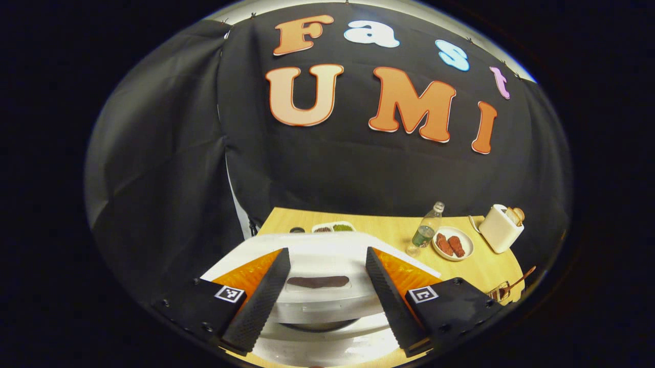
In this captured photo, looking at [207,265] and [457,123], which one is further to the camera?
[207,265]

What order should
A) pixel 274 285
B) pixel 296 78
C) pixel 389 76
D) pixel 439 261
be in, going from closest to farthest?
1. pixel 274 285
2. pixel 439 261
3. pixel 389 76
4. pixel 296 78

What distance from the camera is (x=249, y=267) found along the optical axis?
0.349ft

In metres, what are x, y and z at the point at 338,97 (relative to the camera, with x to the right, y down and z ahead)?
(0.044, -0.380, 0.539)

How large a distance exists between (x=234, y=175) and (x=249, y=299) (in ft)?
2.820

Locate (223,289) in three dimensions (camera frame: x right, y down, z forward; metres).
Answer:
(-0.062, 0.070, 0.064)

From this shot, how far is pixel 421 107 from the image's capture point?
0.488 metres

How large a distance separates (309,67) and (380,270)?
0.729 metres

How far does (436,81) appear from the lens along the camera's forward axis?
0.413 m

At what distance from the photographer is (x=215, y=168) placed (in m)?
0.671

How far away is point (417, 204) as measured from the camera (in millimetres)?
691

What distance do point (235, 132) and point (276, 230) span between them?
0.559 metres

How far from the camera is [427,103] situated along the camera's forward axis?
474 mm

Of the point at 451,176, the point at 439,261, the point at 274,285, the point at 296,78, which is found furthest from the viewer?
the point at 451,176

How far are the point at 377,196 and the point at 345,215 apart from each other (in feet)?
0.615

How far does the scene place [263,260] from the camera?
0.404 feet

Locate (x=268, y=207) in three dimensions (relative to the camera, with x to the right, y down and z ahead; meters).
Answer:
(-0.343, 0.142, 0.909)

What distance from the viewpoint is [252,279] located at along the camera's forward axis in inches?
3.53

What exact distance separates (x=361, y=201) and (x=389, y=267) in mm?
638

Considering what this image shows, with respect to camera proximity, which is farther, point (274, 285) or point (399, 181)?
point (399, 181)

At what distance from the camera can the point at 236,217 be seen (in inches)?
34.31

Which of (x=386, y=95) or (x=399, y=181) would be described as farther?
(x=399, y=181)

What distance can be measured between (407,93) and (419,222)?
23.29 inches
